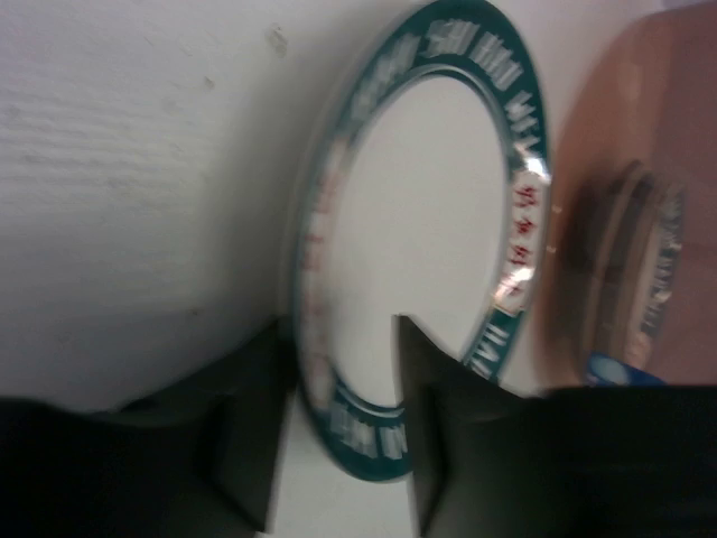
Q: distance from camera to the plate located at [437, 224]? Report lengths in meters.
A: 0.190 m.
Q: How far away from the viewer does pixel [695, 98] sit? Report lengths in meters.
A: 0.254 m.
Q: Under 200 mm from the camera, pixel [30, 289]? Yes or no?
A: Yes.
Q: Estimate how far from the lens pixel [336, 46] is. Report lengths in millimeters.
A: 134 mm.
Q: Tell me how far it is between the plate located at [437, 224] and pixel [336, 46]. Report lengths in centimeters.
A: 8.5 cm.
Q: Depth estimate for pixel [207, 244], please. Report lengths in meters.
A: 0.116 m.
